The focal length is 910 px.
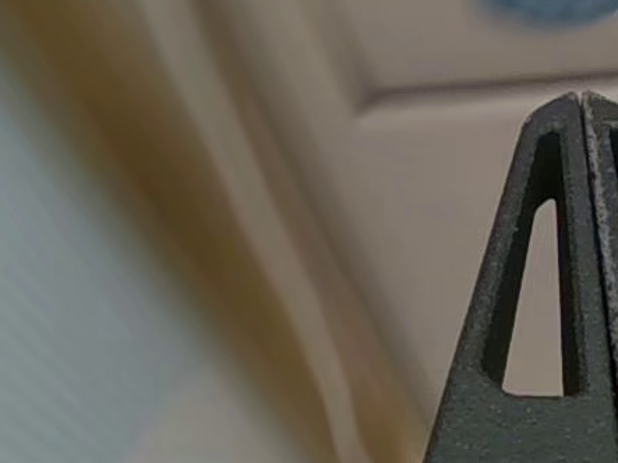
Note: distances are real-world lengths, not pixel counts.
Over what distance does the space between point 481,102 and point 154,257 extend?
235 millimetres

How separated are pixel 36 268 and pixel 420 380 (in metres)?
0.485

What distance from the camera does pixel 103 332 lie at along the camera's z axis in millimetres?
579

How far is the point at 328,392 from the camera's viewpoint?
790mm

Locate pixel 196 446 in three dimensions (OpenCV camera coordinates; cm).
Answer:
(-7.5, 15.0, 68.8)

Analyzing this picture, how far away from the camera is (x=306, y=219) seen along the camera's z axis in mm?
669

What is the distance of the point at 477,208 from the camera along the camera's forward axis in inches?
26.90

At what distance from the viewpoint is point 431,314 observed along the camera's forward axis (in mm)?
818

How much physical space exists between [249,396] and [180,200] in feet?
0.673

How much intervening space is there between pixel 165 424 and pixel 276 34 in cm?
26.7

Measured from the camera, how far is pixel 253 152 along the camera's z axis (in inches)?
23.39

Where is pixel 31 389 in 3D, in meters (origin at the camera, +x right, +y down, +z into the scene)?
(-0.138, 0.080, 0.520)

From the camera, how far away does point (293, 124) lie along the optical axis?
64.0 centimetres

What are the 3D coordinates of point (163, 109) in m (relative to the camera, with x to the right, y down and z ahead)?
(-0.083, -0.074, 0.571)

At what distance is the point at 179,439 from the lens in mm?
661

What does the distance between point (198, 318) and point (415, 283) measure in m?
0.192

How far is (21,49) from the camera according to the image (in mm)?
496

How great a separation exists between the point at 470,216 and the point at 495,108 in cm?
11.7
